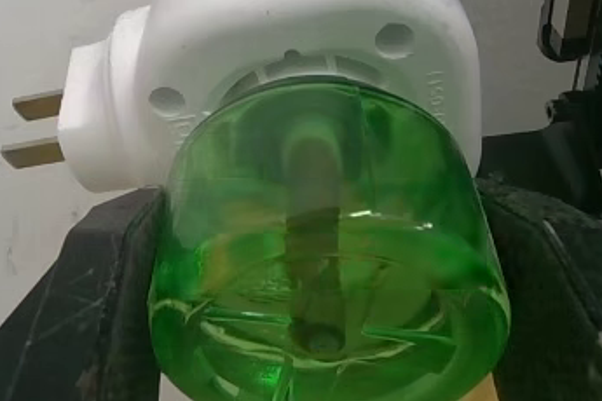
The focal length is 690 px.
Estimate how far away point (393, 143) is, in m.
0.08
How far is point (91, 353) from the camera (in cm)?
6.2
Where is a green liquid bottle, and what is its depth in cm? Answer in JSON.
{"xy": [330, 299], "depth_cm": 7.8}
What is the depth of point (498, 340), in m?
0.08
